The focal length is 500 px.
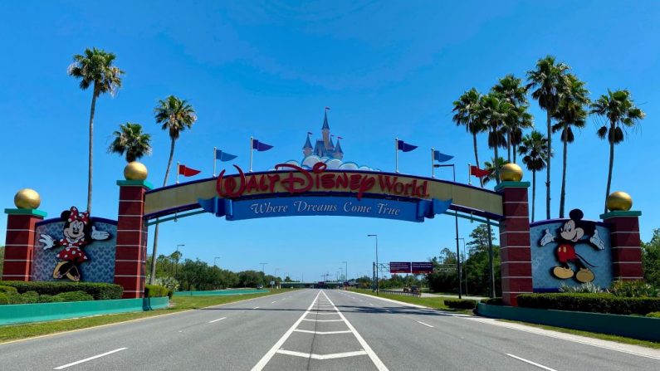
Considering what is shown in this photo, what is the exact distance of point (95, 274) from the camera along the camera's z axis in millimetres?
30375

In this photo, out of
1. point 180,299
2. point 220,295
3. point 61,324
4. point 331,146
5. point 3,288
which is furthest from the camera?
point 220,295

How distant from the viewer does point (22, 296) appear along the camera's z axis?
23109 mm

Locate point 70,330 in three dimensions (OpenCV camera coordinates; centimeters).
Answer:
(-892, 499, 1703)

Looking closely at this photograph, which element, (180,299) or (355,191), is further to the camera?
(180,299)

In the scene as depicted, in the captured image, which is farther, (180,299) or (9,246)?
(180,299)

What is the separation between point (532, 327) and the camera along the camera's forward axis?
22.0m

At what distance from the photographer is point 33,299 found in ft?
75.6

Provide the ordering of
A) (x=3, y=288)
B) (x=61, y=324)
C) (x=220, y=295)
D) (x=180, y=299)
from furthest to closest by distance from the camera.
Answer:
(x=220, y=295) → (x=180, y=299) → (x=3, y=288) → (x=61, y=324)

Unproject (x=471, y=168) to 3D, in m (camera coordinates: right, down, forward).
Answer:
(9.69, -1.19, 33.84)

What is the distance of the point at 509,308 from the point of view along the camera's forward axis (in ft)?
90.0

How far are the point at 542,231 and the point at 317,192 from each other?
14145 millimetres

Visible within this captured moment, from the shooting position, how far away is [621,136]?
43.6m

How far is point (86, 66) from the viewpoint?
126 ft

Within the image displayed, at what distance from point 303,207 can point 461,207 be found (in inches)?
399

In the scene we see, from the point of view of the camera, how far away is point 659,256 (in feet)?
181

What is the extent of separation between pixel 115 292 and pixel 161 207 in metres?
5.79

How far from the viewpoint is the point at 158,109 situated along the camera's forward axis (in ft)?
155

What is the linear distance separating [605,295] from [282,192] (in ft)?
61.9

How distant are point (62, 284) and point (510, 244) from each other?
84.1 feet

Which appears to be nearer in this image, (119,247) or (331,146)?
(119,247)

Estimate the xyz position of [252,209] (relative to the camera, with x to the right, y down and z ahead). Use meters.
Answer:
(-5.03, 1.57, 32.28)

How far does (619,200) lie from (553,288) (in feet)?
22.1
